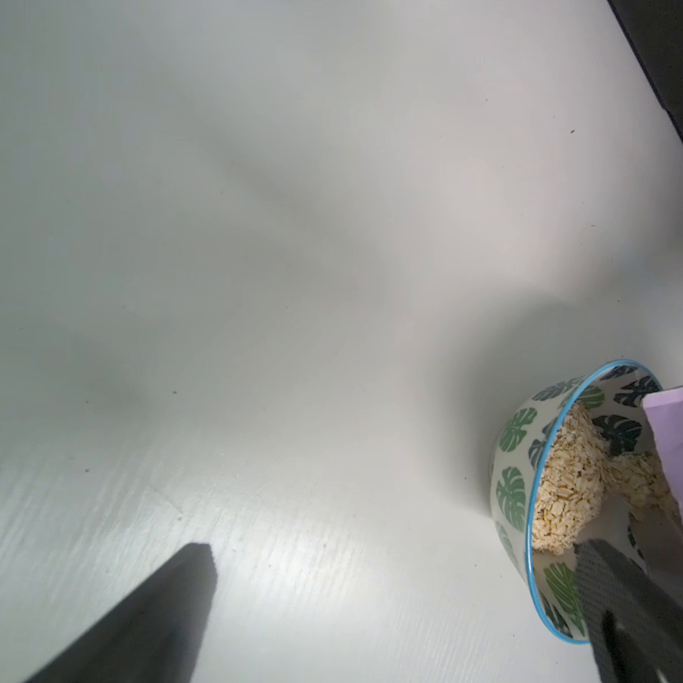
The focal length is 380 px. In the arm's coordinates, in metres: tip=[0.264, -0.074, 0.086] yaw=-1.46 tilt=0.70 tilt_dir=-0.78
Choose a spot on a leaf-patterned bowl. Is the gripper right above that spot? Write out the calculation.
Leaf-patterned bowl: at (612, 390)
Where the gripper would land: (297, 464)
Gap right in the image ≈ 0.154 m
Gap up in the image ≈ 0.019 m
Image right, in the arm's axes = (cos(yaw), sin(yaw)) = (cos(-1.46), sin(-1.46)) = (0.111, -0.994)
Image up, in the arm's axes = (-sin(yaw), cos(yaw)) = (0.994, 0.111)
Move = gap right × image right + gap up × image up = 0.154 × (0.111, -0.994) + 0.019 × (0.994, 0.111) = (0.036, -0.151) m
Target = tip + move = (0.264, -0.074) + (0.036, -0.151) = (0.300, -0.225) m
Length of the move = √(0.036² + (-0.151)²) = 0.155 m
Lined up (within 0.02 m)? 0.155 ≥ 0.02, so no
